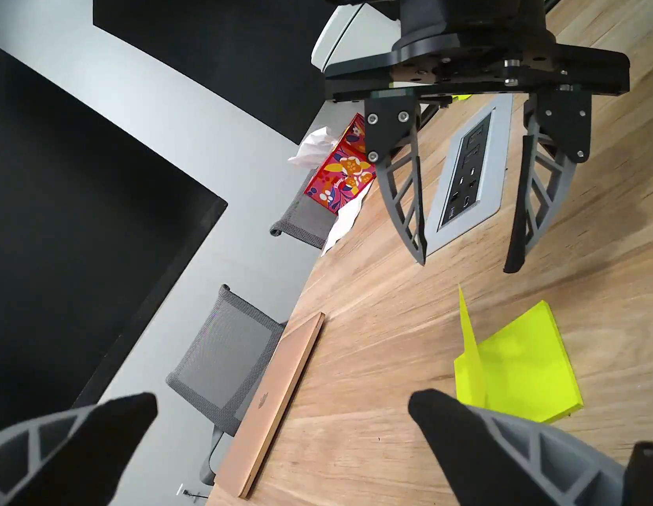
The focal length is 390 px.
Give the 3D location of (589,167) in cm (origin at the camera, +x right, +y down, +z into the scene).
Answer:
(18.9, -6.3, 27.1)

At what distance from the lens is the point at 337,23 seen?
723 millimetres

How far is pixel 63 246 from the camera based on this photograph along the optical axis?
0.30 m

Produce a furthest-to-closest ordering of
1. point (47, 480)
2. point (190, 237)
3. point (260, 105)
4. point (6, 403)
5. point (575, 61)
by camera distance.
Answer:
point (260, 105), point (190, 237), point (6, 403), point (575, 61), point (47, 480)

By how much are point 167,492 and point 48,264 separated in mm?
2301

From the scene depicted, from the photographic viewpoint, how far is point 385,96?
0.662 feet

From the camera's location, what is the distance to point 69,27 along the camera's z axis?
1.67m

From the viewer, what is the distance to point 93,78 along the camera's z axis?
1854 millimetres

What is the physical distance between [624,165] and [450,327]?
0.17 m

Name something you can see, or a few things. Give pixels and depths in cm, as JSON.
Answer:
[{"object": "power outlet plate", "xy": [471, 171], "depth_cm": 45.6}]

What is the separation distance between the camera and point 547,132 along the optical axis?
0.19 metres

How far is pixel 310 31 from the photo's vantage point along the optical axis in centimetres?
121.3

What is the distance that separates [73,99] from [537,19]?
0.43 m

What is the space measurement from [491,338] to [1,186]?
418 mm

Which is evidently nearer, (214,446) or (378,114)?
(378,114)

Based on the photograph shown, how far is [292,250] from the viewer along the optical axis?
254.2cm

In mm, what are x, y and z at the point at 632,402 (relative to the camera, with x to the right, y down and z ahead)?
(136, 62, 151)
